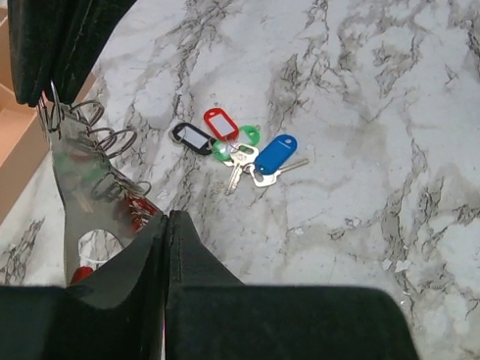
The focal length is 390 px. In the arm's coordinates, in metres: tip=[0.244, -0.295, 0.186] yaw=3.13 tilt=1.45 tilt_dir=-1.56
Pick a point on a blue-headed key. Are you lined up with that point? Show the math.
Blue-headed key: at (284, 144)
Going straight down, the gripper lands at: (221, 316)
Offset right in the picture ≈ 0.066 m
Offset up in the picture ≈ 0.146 m
Picture right, in the arm's axes = (cos(yaw), sin(yaw)) = (cos(3.13), sin(3.13)) = (-1.000, 0.012)
Picture up, in the arm's axes = (-sin(yaw), cos(yaw)) = (-0.012, -1.000)
Move = offset right × picture right + offset up × picture up = 0.066 × (-1.000, 0.012) + 0.146 × (-0.012, -1.000) = (-0.068, -0.145) m
Target = tip + move = (0.244, -0.295) + (-0.068, -0.145) = (0.176, -0.440) m
Distance to move = √((-0.068)² + (-0.145)²) = 0.160 m
Lined up (within 0.02 m)? 0.160 ≥ 0.02, so no
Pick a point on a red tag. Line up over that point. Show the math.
Red tag: at (225, 129)
Going straight down, the gripper lands at: (221, 316)
Offset right in the picture ≈ 0.015 m
Offset up in the picture ≈ 0.167 m
Picture right, in the arm's axes = (cos(yaw), sin(yaw)) = (cos(3.13), sin(3.13)) = (-1.000, 0.012)
Picture up, in the arm's axes = (-sin(yaw), cos(yaw)) = (-0.012, -1.000)
Move = offset right × picture right + offset up × picture up = 0.015 × (-1.000, 0.012) + 0.167 × (-0.012, -1.000) = (-0.017, -0.167) m
Target = tip + move = (0.244, -0.295) + (-0.017, -0.167) = (0.227, -0.462) m
Distance to move = √((-0.017)² + (-0.167)²) = 0.168 m
Lined up already (within 0.02 m)? 0.168 ≥ 0.02, so no
